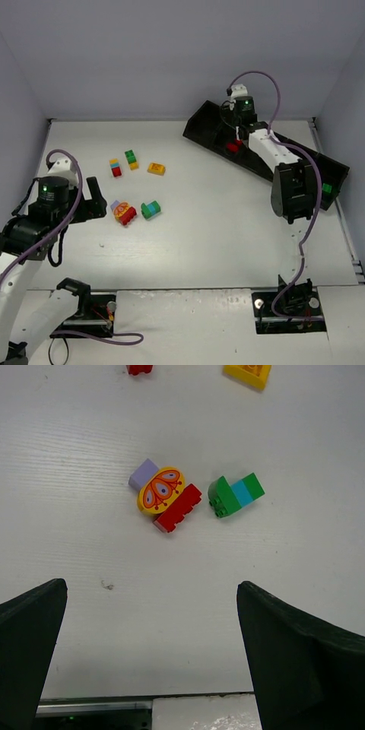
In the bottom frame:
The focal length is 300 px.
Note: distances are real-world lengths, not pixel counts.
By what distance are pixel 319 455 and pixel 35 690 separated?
1.508 ft

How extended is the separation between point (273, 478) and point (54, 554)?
0.308m

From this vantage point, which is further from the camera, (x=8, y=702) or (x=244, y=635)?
(x=244, y=635)

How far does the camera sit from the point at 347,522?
17.81 inches

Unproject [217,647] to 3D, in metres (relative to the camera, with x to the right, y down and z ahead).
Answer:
(0.045, 0.133, 0.397)

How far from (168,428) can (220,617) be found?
0.258 metres

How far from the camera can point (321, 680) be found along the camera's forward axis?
7.2 cm

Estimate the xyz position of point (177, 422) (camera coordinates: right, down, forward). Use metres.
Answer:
(-0.007, -0.162, 0.390)

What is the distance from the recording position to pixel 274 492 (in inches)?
16.66

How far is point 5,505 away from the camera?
0.334m

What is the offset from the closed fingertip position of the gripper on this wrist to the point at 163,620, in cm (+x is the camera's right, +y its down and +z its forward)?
(-0.8, 7.5, 23.1)

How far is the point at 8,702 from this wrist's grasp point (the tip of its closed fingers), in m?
0.077

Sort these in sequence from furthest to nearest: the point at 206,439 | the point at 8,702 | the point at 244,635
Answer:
the point at 206,439 > the point at 244,635 > the point at 8,702

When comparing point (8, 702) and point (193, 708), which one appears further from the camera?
point (193, 708)

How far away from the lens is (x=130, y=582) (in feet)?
1.212

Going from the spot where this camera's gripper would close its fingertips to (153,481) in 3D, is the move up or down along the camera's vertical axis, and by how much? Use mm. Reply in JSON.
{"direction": "up", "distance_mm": 97}

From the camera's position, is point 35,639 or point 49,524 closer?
point 35,639

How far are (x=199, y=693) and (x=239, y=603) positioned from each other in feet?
0.976

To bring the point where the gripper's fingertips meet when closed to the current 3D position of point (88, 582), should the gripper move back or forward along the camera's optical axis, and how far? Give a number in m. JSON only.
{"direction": "forward", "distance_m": 0.208}

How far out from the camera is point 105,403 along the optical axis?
1.201 feet

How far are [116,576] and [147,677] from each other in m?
0.134

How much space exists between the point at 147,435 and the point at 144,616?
0.757 ft

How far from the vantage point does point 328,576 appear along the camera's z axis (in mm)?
443

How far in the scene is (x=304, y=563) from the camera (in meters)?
0.433

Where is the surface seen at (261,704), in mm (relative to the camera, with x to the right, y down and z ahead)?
(30, 60, 114)

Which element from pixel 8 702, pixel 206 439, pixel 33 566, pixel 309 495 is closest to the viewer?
pixel 8 702

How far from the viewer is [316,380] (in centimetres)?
44.4
